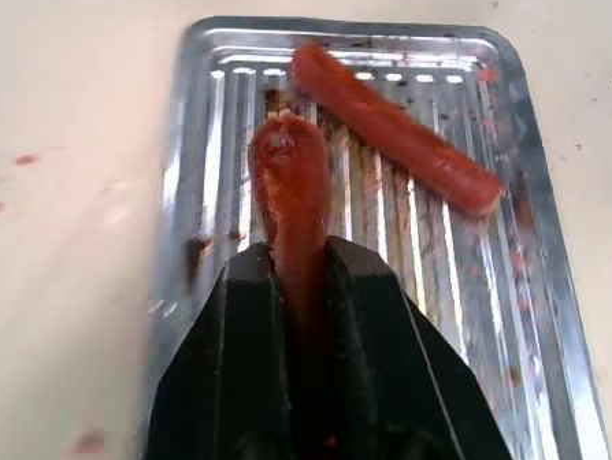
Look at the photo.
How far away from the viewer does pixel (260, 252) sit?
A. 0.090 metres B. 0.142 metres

A. 0.090 metres

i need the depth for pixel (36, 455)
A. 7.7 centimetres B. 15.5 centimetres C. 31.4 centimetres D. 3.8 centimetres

B. 15.5 centimetres

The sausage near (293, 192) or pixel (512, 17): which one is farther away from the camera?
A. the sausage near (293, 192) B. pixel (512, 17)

B. pixel (512, 17)

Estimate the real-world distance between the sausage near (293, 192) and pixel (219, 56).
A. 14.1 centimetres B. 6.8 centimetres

A. 14.1 centimetres

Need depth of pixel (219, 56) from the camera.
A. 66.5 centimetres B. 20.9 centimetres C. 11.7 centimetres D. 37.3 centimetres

B. 20.9 centimetres

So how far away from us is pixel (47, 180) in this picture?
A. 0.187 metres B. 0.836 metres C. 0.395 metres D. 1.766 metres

A. 0.187 metres

